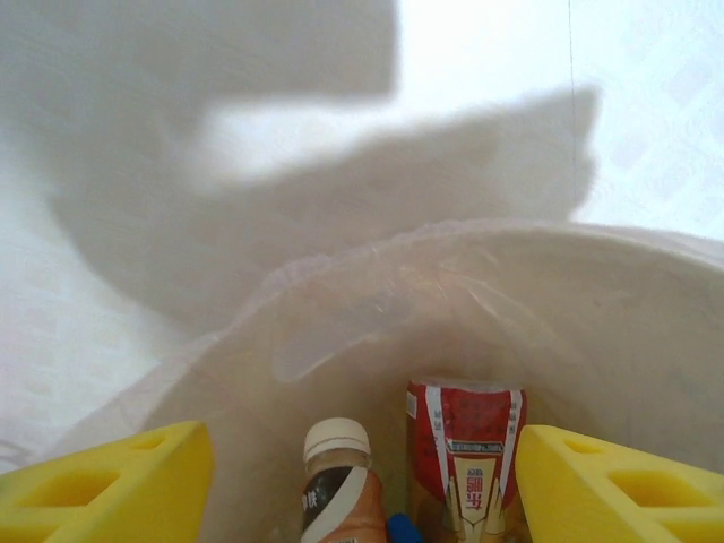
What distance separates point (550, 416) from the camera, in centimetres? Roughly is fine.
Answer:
26
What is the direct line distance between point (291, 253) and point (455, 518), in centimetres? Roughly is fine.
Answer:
20
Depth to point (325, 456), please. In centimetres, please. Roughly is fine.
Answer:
20
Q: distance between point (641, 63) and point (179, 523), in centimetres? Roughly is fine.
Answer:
31
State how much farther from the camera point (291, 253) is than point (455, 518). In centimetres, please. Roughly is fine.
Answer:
11
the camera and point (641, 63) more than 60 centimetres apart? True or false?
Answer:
False
